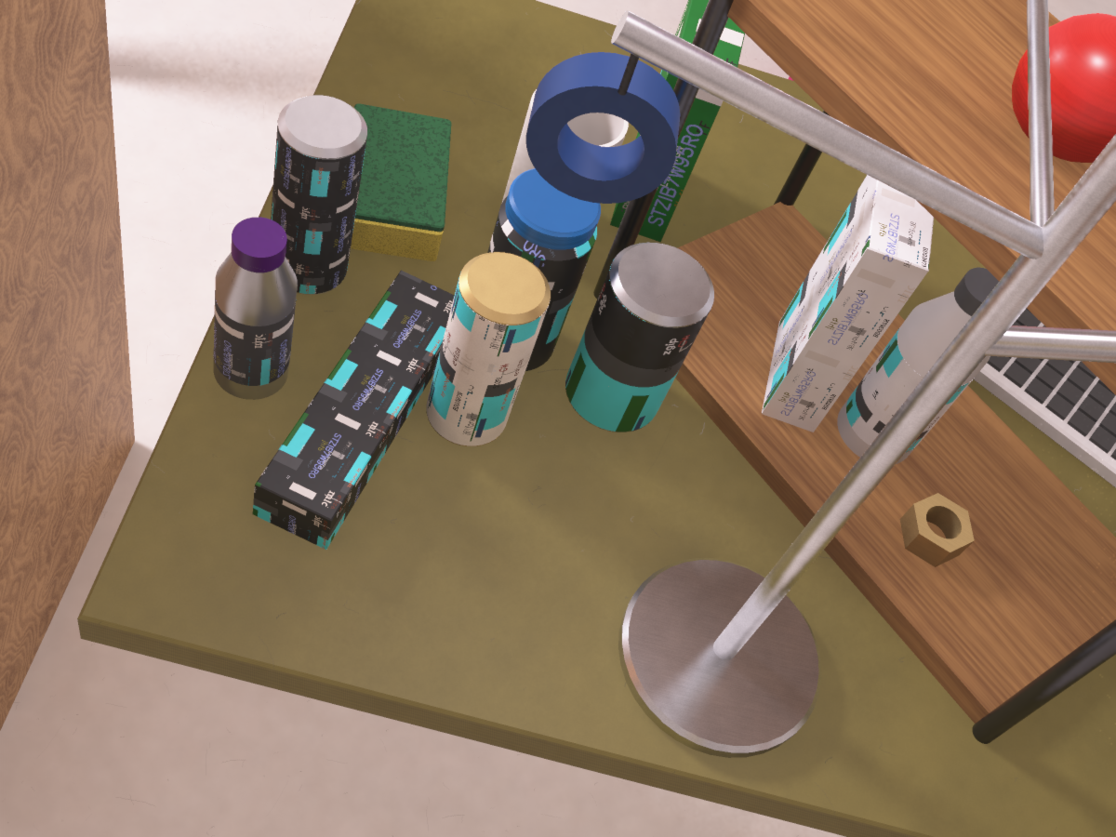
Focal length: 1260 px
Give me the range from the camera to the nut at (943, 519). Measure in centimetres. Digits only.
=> 83
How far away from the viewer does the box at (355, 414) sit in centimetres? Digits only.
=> 76
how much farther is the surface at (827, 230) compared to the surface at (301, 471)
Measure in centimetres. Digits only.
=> 28
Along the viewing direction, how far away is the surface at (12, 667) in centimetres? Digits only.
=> 149
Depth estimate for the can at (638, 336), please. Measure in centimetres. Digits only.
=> 76
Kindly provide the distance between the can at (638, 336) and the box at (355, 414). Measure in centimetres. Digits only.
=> 18
